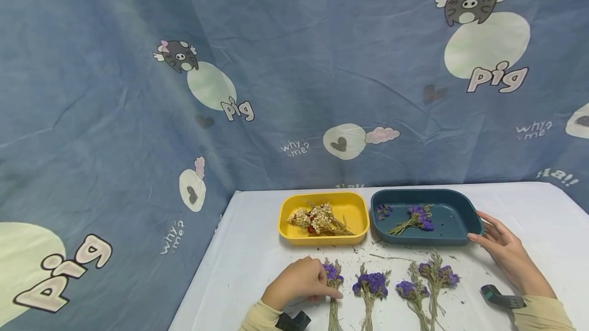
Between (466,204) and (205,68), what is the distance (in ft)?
2.55

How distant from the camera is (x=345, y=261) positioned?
0.56m

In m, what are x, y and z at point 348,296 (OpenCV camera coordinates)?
(0.103, 0.325, 0.495)

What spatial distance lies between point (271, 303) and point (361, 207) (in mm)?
381

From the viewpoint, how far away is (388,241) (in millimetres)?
576

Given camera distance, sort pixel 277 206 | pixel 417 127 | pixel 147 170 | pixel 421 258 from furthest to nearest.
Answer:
pixel 277 206
pixel 417 127
pixel 421 258
pixel 147 170

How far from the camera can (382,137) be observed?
24.61 inches

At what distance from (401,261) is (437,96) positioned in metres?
0.45

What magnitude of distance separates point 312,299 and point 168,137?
523 millimetres

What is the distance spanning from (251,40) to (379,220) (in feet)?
1.93

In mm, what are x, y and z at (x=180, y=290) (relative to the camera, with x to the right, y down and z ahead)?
(-293, 336, 535)

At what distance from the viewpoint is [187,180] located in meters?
0.57

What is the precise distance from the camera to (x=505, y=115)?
539mm

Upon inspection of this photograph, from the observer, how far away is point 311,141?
647 millimetres

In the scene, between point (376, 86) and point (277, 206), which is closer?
point (376, 86)

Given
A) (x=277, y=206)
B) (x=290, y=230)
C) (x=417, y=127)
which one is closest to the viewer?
(x=417, y=127)

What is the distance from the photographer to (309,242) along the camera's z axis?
0.60 m

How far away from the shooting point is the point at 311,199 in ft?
2.27

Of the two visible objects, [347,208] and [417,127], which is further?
[347,208]

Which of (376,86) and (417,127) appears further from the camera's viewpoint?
(417,127)

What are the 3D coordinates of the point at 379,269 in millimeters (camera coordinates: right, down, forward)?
(185, 275, 530)

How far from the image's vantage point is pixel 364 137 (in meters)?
0.62

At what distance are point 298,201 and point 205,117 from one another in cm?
39.2
